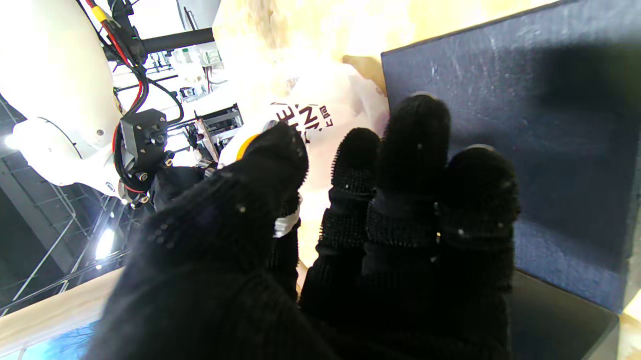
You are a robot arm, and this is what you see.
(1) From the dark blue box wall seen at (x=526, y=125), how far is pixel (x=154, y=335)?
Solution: 153 millimetres
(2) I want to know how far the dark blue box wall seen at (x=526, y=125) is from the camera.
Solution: 122 millimetres
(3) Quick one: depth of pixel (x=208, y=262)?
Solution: 57 millimetres
